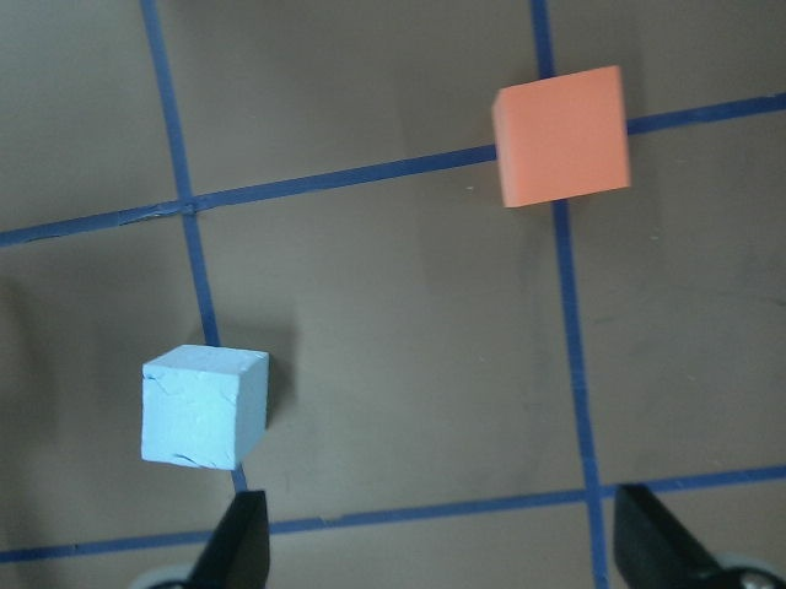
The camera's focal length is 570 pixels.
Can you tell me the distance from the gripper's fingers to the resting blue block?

21.7 cm

